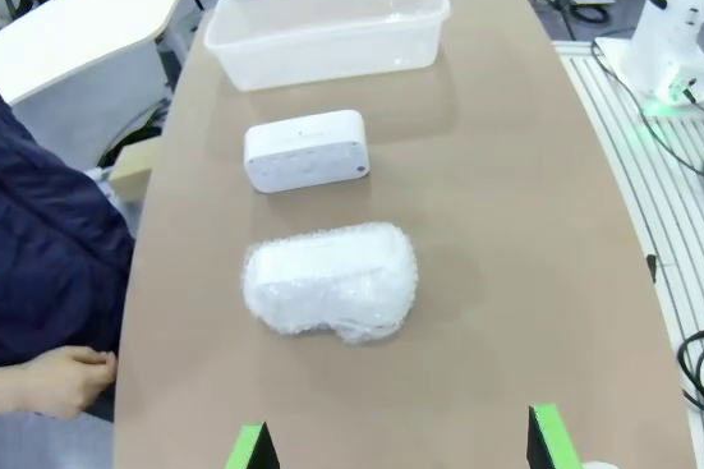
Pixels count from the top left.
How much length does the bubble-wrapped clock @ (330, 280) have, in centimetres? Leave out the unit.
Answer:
16
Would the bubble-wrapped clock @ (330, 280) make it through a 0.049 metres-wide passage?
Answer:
no
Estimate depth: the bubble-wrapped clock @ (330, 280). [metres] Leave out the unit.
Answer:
0.39
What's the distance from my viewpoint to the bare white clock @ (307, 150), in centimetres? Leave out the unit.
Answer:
47
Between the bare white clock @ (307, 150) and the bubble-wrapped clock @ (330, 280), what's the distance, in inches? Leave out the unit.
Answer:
7
